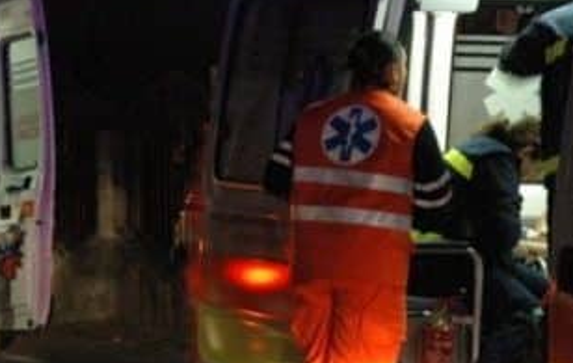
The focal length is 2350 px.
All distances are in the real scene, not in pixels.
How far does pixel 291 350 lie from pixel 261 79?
1222 millimetres

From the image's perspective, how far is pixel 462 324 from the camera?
8811 millimetres

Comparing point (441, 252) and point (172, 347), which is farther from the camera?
point (172, 347)

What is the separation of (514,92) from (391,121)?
1.91 m

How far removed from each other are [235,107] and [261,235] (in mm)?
748

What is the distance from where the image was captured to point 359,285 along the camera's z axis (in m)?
7.81

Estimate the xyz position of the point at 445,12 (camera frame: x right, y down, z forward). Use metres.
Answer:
(0.65, -0.69, 9.59)

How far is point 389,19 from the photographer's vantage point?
8.25m

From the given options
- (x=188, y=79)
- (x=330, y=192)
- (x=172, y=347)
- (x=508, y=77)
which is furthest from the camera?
(x=188, y=79)

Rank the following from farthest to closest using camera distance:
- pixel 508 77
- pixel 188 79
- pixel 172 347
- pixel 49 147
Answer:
pixel 188 79
pixel 172 347
pixel 49 147
pixel 508 77

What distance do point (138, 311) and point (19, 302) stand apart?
4.19 meters

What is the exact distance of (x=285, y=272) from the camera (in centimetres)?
853

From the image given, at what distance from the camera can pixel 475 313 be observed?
8.83 meters

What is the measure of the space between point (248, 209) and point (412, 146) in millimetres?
1177

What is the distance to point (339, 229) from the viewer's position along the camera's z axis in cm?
786

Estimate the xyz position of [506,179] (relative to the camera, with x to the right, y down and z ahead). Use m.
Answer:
(0.83, -0.01, 8.84)

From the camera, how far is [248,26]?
30.5 feet

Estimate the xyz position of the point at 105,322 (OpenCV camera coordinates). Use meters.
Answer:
(-1.33, 1.04, 17.25)

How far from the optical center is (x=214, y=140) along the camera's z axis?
30.6 ft

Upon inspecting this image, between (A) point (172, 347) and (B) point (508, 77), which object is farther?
(A) point (172, 347)

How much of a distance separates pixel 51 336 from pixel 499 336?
875cm

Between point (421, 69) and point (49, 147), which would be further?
point (49, 147)

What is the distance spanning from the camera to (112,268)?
17.3 m
